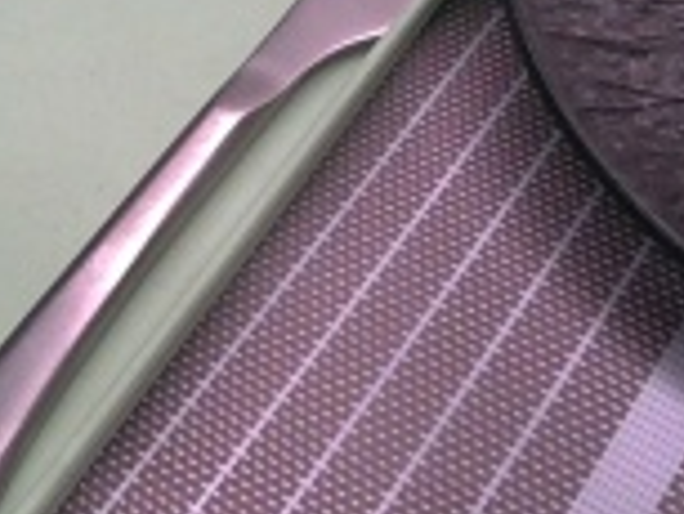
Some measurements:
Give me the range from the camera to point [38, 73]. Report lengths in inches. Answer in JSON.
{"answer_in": 8.1}
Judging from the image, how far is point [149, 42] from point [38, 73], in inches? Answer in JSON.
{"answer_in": 1.0}
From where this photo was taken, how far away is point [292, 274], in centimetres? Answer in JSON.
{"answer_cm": 18.0}
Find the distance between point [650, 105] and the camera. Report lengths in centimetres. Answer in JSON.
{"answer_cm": 16.9}
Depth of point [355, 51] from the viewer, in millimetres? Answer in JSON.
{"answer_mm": 198}
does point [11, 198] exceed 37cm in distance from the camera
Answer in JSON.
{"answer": false}
